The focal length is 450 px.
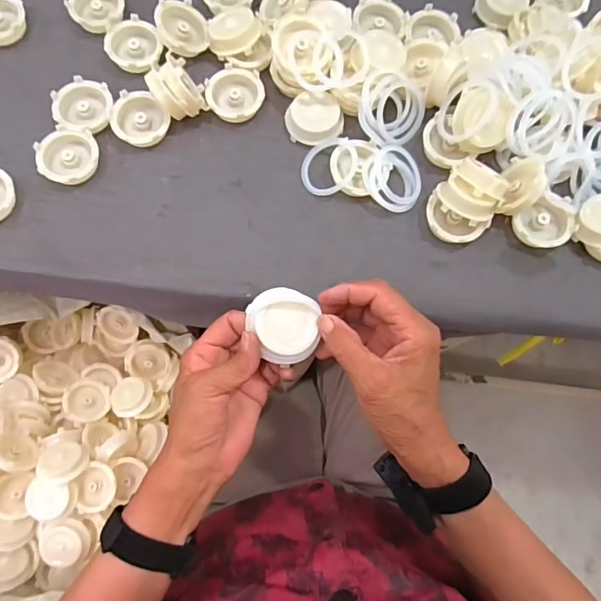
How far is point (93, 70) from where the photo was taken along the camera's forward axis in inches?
19.06

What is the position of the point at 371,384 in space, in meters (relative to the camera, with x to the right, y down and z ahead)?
(0.048, 0.058, 0.308)

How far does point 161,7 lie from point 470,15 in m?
0.337

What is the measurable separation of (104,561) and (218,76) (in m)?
0.449

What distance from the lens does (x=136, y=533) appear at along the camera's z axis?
310mm

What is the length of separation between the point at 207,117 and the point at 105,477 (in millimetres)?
434

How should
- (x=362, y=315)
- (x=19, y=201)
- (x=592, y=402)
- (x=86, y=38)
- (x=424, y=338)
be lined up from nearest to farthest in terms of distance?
(x=424, y=338) → (x=362, y=315) → (x=19, y=201) → (x=86, y=38) → (x=592, y=402)

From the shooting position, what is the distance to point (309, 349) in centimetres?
34.0

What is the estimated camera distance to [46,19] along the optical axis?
0.501 meters

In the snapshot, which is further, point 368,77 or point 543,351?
point 543,351

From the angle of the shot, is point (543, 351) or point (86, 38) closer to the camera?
point (86, 38)

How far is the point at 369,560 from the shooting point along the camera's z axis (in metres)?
0.299

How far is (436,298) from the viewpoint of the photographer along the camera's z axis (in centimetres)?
44.4

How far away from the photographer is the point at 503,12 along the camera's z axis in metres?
0.524

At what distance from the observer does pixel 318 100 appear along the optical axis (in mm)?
470

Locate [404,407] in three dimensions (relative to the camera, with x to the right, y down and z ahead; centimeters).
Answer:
(7.2, 7.4, 31.3)

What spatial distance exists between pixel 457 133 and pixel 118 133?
0.333 metres

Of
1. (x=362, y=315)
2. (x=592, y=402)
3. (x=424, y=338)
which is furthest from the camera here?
(x=592, y=402)

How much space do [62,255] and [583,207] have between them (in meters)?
0.502

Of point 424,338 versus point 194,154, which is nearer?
point 424,338

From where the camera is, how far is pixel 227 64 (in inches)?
18.81

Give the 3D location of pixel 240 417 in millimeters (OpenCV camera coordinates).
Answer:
(-47, 93, 352)

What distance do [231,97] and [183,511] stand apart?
394mm
